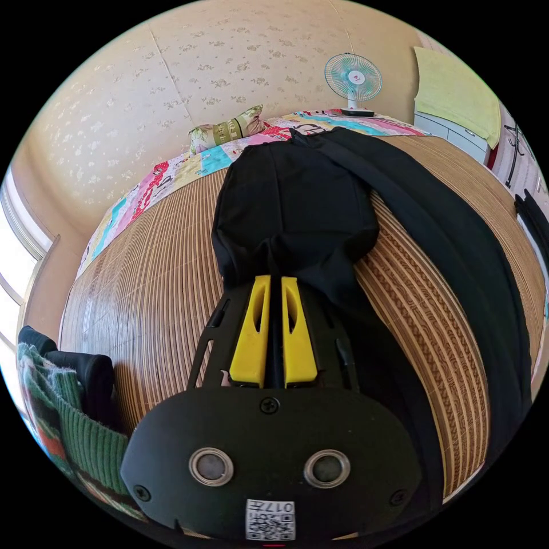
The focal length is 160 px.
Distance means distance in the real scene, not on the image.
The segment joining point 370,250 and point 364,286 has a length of 78 mm.
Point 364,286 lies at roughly 243 mm from the camera.
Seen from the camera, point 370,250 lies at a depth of 269 mm.
